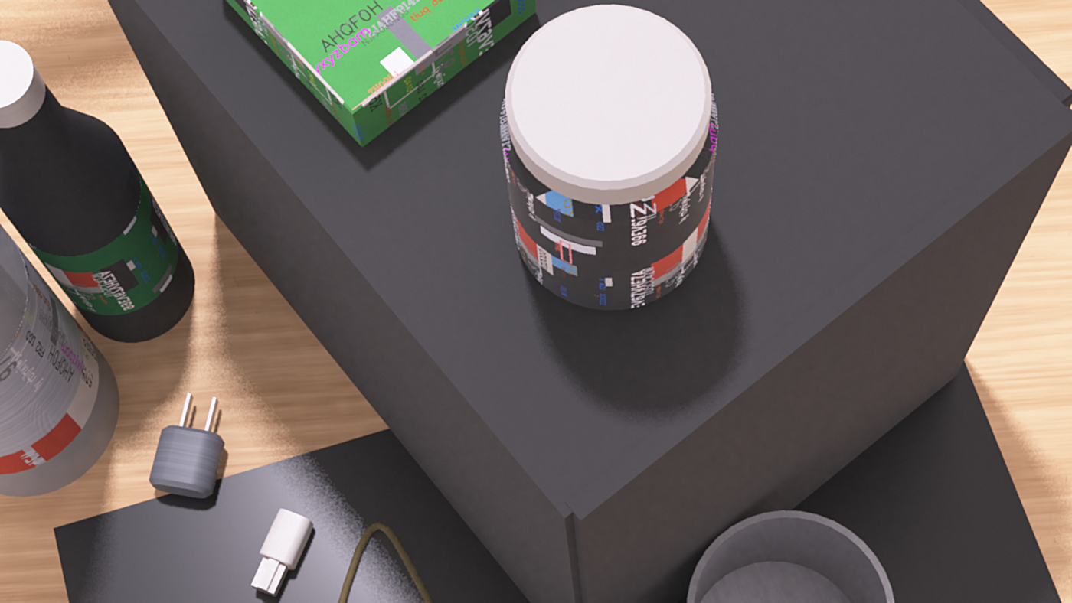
Q: Would you say the bottle @ (87, 210) is behind the jar @ (609, 155), depth-wise, from the camera's view?
A: Yes
Q: Which lies at the greater depth: the plug @ (281, 550) or the surface at (429, 308)?
A: The plug @ (281, 550)
Q: Say the depth of the charger @ (187, 457). Give it in cm. Roughly is fine. Write numbers in words.
A: Ninety-one centimetres
Q: Estimate the camera's range to the surface at (635, 577). Give it in cm. Roughly is fine. Write numbers in words.
A: Seventy-seven centimetres
Q: Out of the surface at (470, 56) and the surface at (480, 523), which is closer in?
A: The surface at (470, 56)
Q: how far away is the surface at (867, 422) from the camera in this shot
Give it in cm. Roughly is fine. Write numbers in words.
A: Eighty-six centimetres
